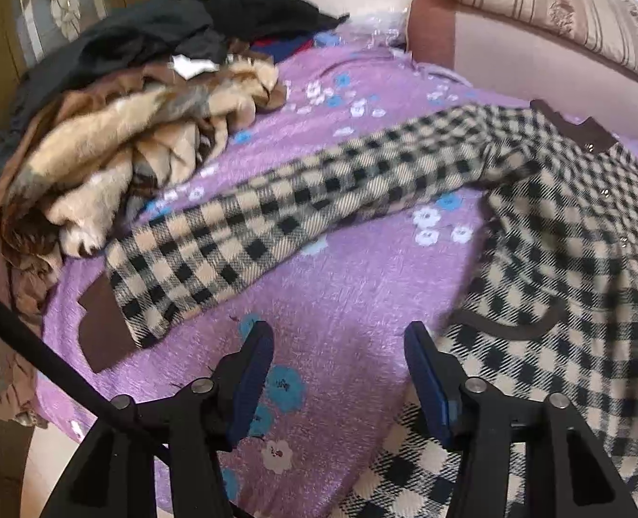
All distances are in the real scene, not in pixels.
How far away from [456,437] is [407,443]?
0.263 ft

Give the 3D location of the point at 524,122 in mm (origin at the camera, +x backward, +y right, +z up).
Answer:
(-310, 289, 195)

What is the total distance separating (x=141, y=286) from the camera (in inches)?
7.22

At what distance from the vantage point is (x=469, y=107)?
316 mm

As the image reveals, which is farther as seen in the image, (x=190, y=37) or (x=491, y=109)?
(x=491, y=109)

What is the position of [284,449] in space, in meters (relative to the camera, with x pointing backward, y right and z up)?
(-0.142, -0.022, -0.109)

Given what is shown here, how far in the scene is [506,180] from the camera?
0.728 feet

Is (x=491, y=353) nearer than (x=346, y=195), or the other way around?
(x=491, y=353)

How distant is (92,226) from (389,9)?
2.845ft

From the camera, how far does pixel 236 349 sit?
0.594 feet

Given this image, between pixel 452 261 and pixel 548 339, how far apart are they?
0.318 ft

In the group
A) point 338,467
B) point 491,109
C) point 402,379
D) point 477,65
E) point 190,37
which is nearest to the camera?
point 338,467

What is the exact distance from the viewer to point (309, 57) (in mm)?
449

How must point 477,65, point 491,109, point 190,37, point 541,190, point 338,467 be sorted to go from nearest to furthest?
point 338,467, point 541,190, point 190,37, point 491,109, point 477,65

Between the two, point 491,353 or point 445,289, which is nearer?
point 491,353

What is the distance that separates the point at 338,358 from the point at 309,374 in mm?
21

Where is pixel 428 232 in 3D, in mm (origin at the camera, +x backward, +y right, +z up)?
(-229, 90, 21)

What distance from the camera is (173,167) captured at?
0.29 m

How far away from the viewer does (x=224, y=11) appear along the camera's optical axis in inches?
18.08

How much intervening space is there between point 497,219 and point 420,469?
196 mm

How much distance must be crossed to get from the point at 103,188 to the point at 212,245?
134 millimetres

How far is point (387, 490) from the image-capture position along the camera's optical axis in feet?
0.36

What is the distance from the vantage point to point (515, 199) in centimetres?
21.4
